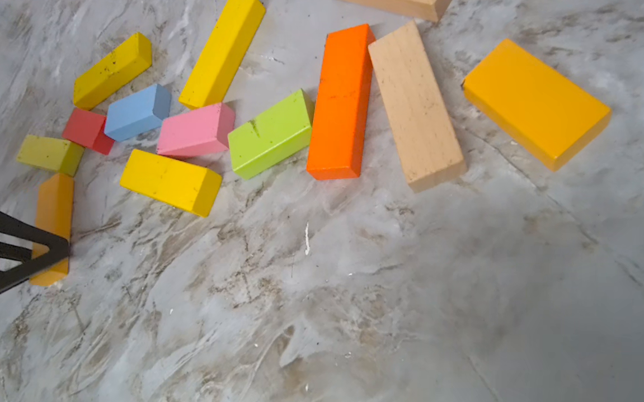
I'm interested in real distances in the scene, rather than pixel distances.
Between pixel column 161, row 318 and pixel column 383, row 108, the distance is 0.196 metres.
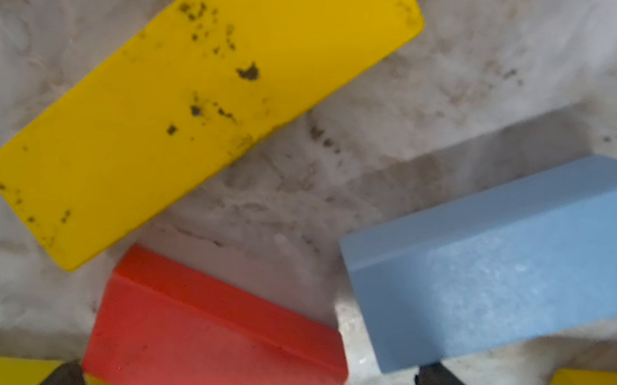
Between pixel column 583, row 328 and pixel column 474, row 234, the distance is 0.054 metres.
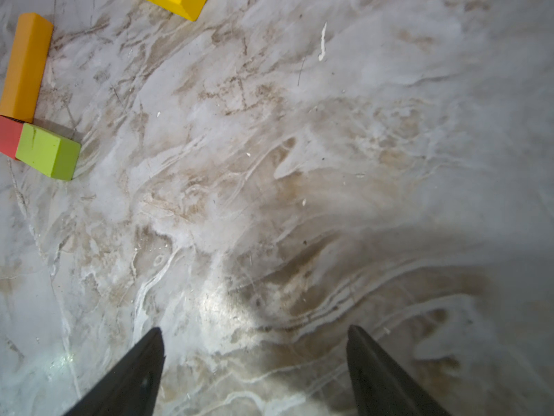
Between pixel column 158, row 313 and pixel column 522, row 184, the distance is 0.184 metres.
